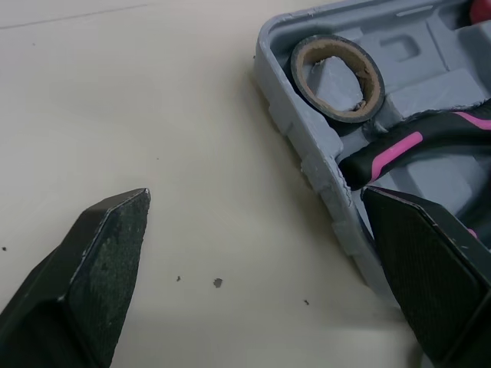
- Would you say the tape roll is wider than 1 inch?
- Yes.
